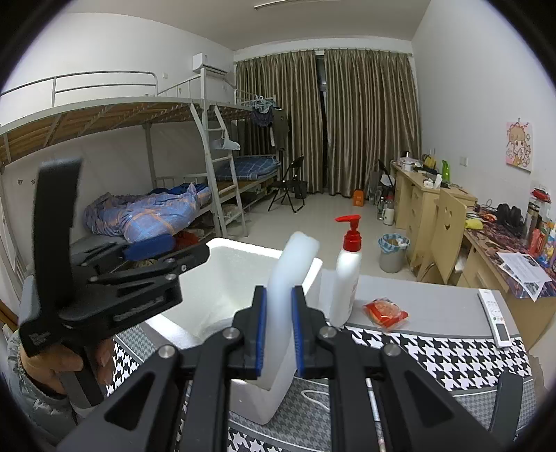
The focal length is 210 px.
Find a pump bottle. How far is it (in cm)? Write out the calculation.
Position in the image: (347, 274)
Edges: (335, 269), (359, 271)
Size in the image = √((359 − 335)² + (271 − 269)²) = 24 px
Real size ≈ 3.6 cm
Depth = focal length × real size ÷ size in the image = 210 × 3.6 ÷ 24 = 31.5 cm
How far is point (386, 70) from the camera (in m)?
2.397
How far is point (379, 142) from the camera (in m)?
3.053
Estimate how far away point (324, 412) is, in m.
0.210
